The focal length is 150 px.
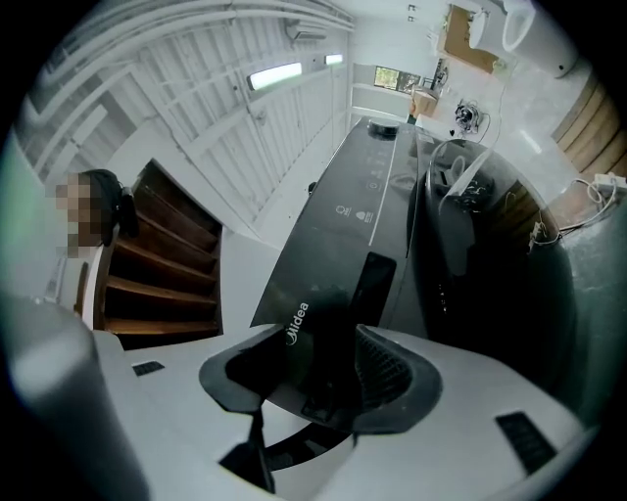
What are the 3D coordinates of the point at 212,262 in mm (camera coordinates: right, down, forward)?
(-1348, 165, 1677)

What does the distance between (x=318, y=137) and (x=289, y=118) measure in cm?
161.0

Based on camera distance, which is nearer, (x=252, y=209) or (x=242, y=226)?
(x=242, y=226)

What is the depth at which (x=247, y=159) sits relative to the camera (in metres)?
1.99

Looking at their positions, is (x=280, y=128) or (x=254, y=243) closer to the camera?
(x=254, y=243)

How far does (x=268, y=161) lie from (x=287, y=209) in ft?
4.70

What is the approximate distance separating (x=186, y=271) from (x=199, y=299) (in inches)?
13.12

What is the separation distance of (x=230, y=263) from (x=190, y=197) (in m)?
0.96

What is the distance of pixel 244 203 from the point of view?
2.31 m

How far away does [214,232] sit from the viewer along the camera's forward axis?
73.23 inches

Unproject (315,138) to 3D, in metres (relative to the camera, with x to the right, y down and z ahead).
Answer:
(-0.015, -3.188, 3.634)

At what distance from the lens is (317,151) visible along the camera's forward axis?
4.06 metres

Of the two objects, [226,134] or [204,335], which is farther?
[226,134]

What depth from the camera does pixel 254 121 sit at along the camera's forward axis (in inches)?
60.56

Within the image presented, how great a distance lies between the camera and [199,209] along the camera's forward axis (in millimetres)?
1537

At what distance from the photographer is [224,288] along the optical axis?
166.3 cm

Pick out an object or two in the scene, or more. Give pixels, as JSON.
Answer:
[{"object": "dark oblong panel", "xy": [370, 285]}]

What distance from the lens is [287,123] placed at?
2.43 metres
